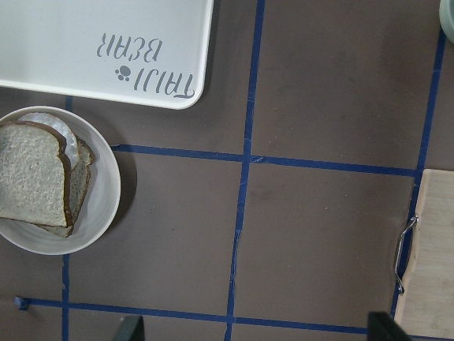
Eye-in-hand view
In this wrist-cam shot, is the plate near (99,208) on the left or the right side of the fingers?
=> Left
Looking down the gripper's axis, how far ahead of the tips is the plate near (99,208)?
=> 35.4 cm
